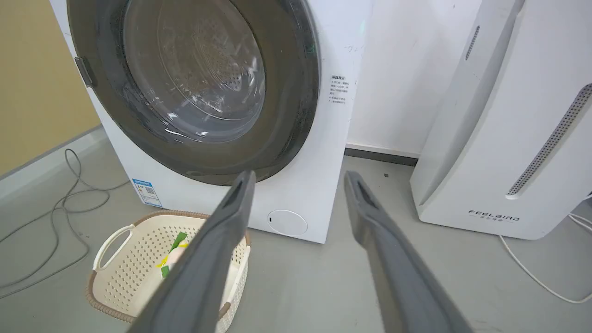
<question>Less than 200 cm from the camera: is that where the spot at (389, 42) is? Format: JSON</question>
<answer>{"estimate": true}</answer>
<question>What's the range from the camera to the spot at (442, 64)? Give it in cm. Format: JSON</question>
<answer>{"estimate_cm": 75.8}</answer>
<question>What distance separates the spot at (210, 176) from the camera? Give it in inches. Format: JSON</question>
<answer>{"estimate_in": 21.2}</answer>
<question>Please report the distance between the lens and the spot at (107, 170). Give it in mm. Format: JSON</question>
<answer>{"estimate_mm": 930}</answer>
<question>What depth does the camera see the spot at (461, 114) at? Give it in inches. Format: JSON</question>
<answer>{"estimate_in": 22.4}</answer>
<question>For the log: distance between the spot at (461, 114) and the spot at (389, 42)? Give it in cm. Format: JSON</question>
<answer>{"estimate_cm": 35.8}</answer>
